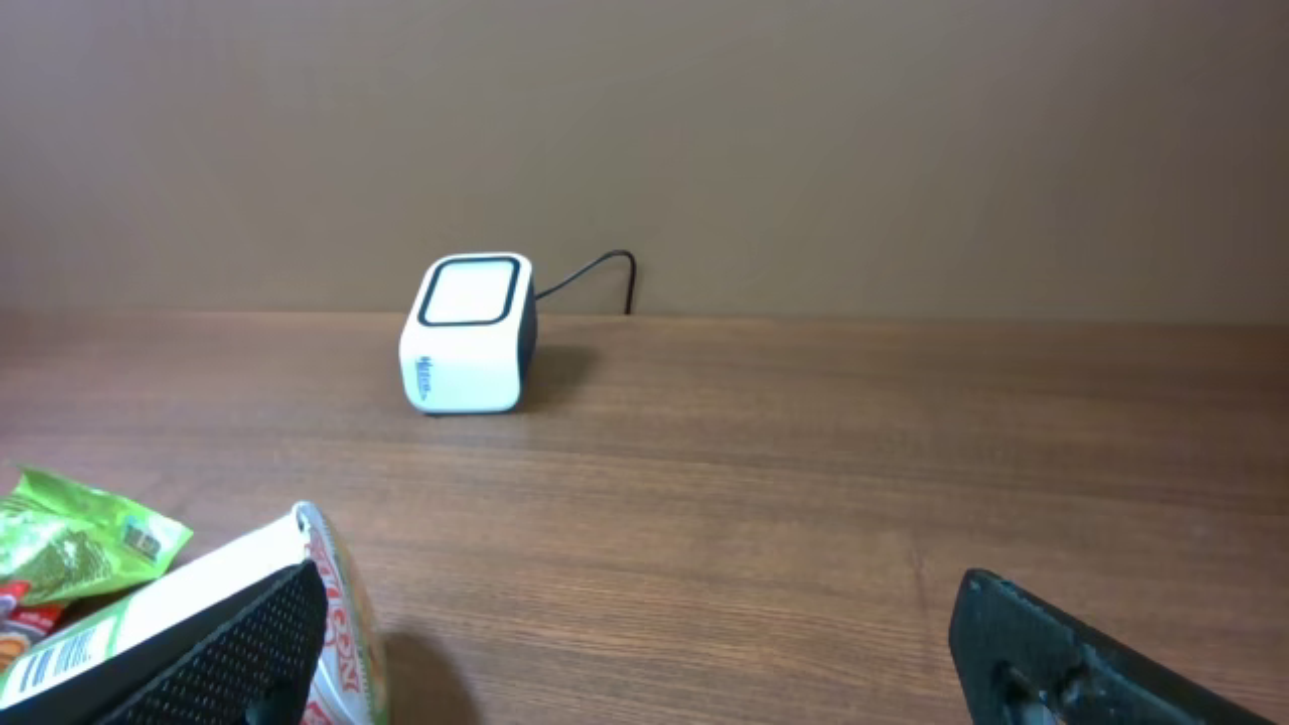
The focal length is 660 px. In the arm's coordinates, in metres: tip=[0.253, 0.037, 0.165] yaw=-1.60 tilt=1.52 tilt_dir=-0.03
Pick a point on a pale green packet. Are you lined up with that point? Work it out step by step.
Pale green packet: pixel (87, 544)
Spot straight below the gripper: below the image
Gap right in the image ≈ -0.293 m
Gap up in the image ≈ 0.183 m
Image right, in the arm's axes = (cos(yaw), sin(yaw)) = (cos(-1.60), sin(-1.60)) = (-0.029, -1.000)
Image up, in the arm's axes = (-sin(yaw), cos(yaw)) = (1.000, -0.029)
Move = gap right · image right + gap up · image up = -0.293 · (-0.029, -1.000) + 0.183 · (1.000, -0.029) = (0.191, 0.288) m
New position = tip + move = (0.253, 0.037) + (0.191, 0.288) = (0.444, 0.325) m
Distance to move = √(0.191² + 0.288²) = 0.346 m
Lined up (within 0.02 m)? 0.346 ≥ 0.02, so no
